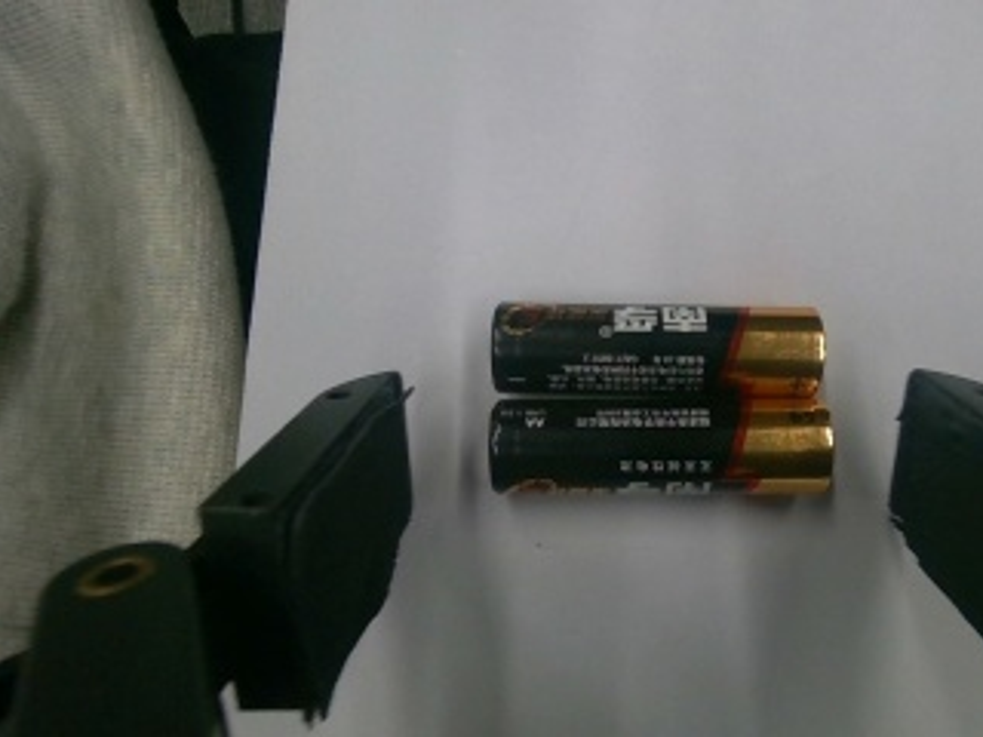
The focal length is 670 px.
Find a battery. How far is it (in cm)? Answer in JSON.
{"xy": [572, 348], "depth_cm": 9.8}
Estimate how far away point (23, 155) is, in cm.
15.9
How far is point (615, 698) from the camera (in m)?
0.100
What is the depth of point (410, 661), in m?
0.102
